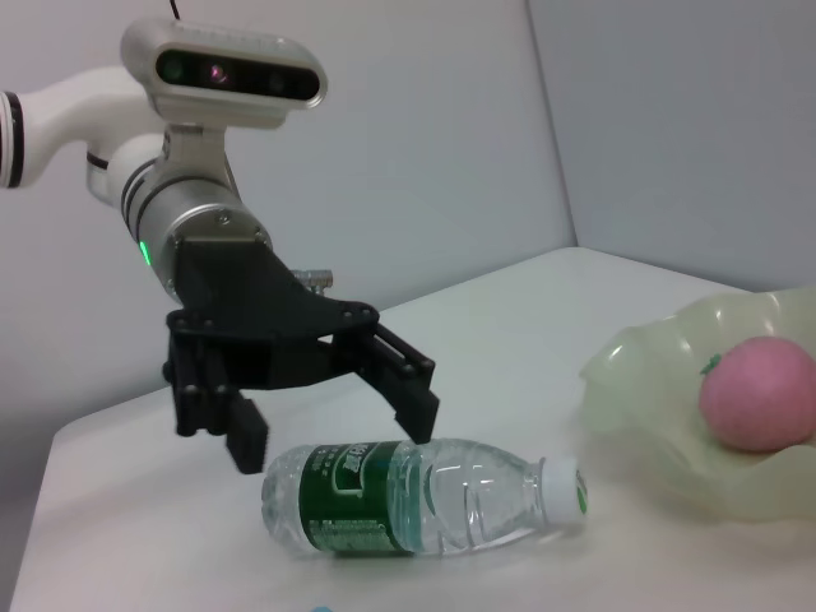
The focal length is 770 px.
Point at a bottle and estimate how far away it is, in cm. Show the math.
Pixel: (421, 497)
Endpoints: (261, 504), (585, 491)
Span in the image = √((585 − 261)² + (504 − 491)²) = 324 px
Actual span ≈ 18.1 cm
Depth = focal length × actual span / span in the image = 770 × 18.1 / 324 = 43.0 cm
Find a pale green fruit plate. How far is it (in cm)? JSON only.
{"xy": [636, 407], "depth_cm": 47.1}
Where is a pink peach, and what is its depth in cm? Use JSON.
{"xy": [757, 394], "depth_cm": 41.1}
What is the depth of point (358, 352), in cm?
31.0
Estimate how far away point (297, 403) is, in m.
0.67
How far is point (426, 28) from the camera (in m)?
0.81
